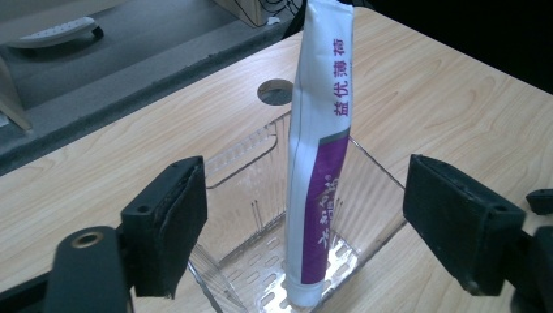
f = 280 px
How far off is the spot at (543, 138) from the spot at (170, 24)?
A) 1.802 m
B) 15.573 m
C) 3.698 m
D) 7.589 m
A

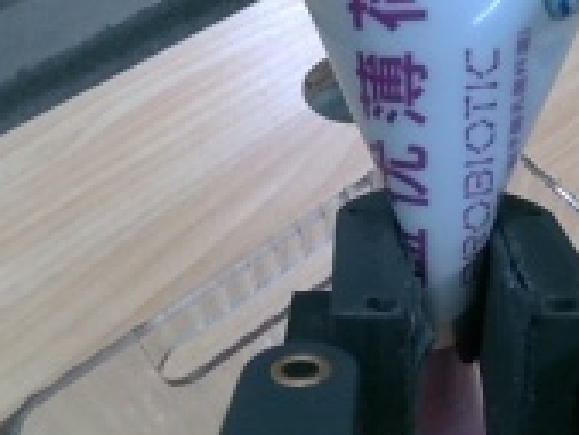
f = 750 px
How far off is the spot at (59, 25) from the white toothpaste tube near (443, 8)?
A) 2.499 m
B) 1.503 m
B

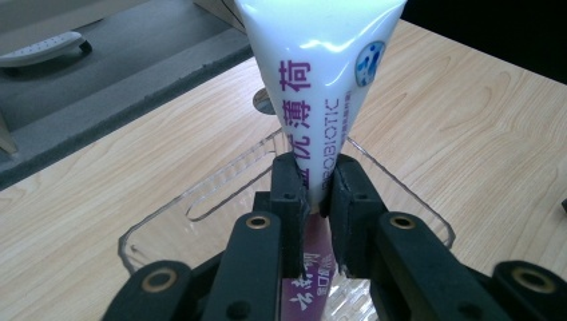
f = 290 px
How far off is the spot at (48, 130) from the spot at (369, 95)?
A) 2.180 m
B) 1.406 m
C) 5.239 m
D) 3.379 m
B

